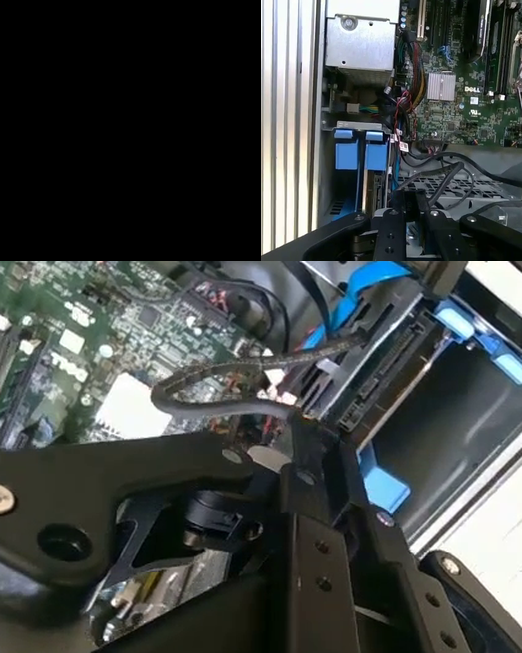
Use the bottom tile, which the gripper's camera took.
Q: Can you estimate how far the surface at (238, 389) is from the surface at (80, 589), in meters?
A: I get 0.279 meters.
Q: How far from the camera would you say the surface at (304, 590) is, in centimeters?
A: I'd say 7.9 centimeters.
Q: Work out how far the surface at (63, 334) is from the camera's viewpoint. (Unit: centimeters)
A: 34.8 centimeters.
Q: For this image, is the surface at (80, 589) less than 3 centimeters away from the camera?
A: no
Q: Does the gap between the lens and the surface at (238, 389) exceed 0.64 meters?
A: no
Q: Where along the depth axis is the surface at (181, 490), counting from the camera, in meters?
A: Looks like 0.100 meters.
